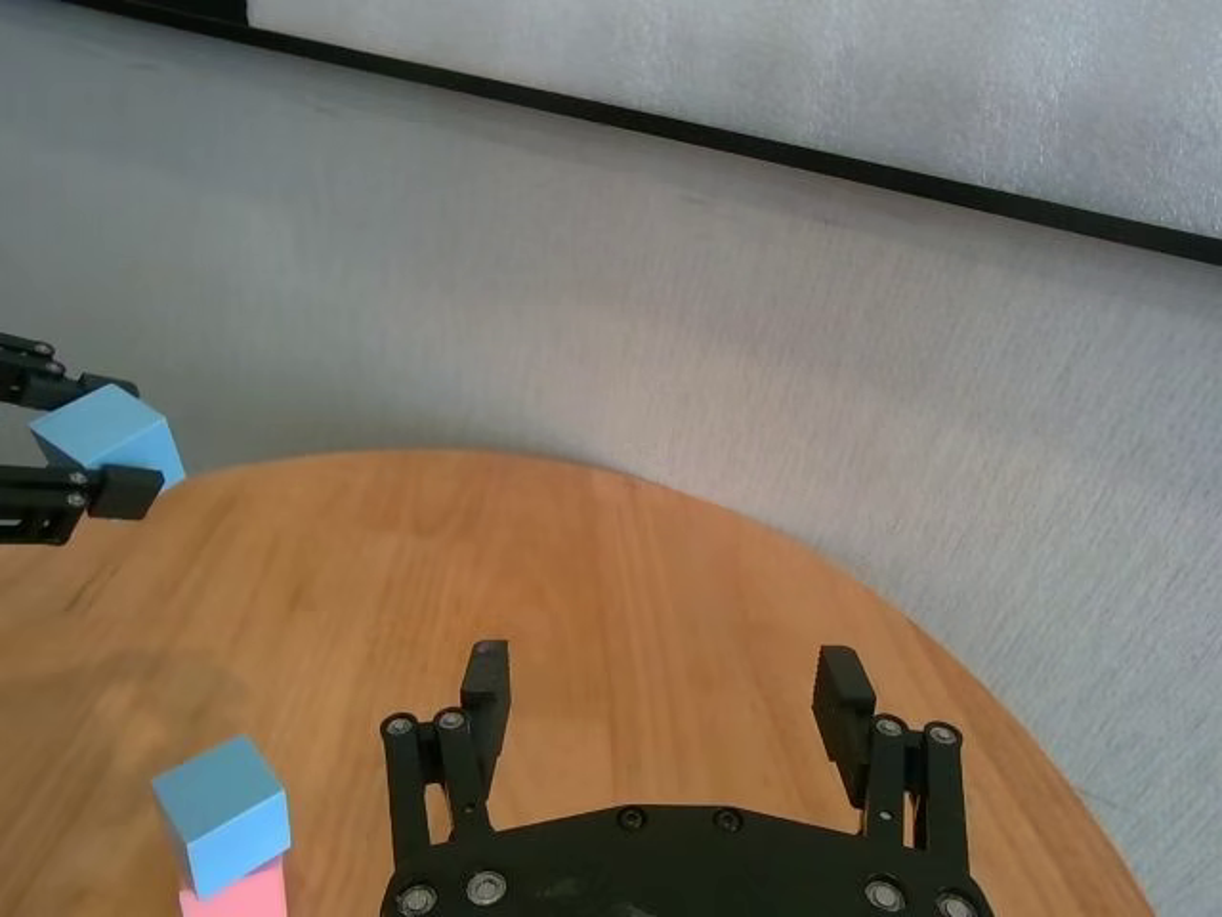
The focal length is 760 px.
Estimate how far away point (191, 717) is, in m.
0.33
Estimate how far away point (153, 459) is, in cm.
26.5
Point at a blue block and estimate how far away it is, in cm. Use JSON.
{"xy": [222, 801], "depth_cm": 23.5}
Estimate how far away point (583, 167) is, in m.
0.49
